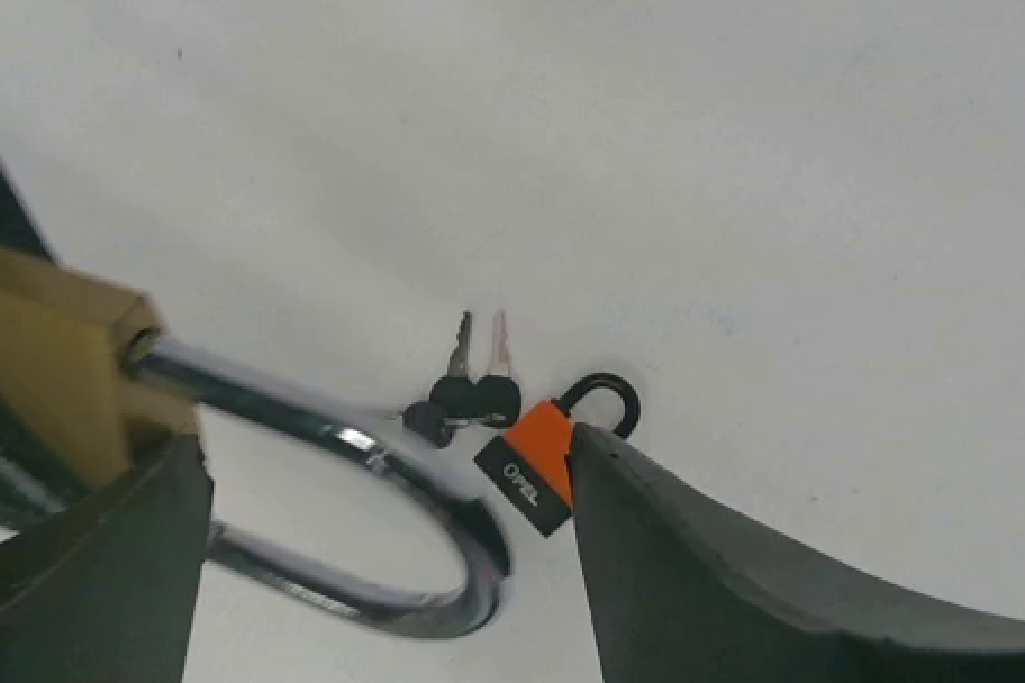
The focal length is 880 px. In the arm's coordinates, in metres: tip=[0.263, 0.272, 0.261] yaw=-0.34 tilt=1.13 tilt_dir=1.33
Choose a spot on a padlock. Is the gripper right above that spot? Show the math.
Padlock: pixel (524, 461)
Where the gripper would land: (513, 513)
Gap right in the image ~ 0.006 m
Gap up in the image ~ 0.021 m
Image right, in the arm's axes = (cos(yaw), sin(yaw)) = (cos(-0.34), sin(-0.34)) = (0.943, -0.333)
Image up, in the arm's axes = (-sin(yaw), cos(yaw)) = (0.333, 0.943)
Move = gap right * image right + gap up * image up = 0.006 * (0.943, -0.333) + 0.021 * (0.333, 0.943) = (0.013, 0.018) m
Target = tip + move = (0.263, 0.272) + (0.013, 0.018) = (0.276, 0.290) m
Length of the move = sqrt(0.013**2 + 0.018**2) = 0.022 m
Lined up (within 0.02 m)? 0.022 >= 0.02, so no
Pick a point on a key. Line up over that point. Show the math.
Key: pixel (500, 398)
Where the gripper would land: (513, 513)
Gap right in the image ~ -0.005 m
Gap up in the image ~ 0.051 m
Image right, in the arm's axes = (cos(yaw), sin(yaw)) = (cos(-0.34), sin(-0.34)) = (0.943, -0.333)
Image up, in the arm's axes = (-sin(yaw), cos(yaw)) = (0.333, 0.943)
Move = gap right * image right + gap up * image up = -0.005 * (0.943, -0.333) + 0.051 * (0.333, 0.943) = (0.012, 0.050) m
Target = tip + move = (0.263, 0.272) + (0.012, 0.050) = (0.275, 0.322) m
Length of the move = sqrt(0.012**2 + 0.050**2) = 0.051 m
Lined up before moving (within 0.02 m)? 0.051 >= 0.02, so no
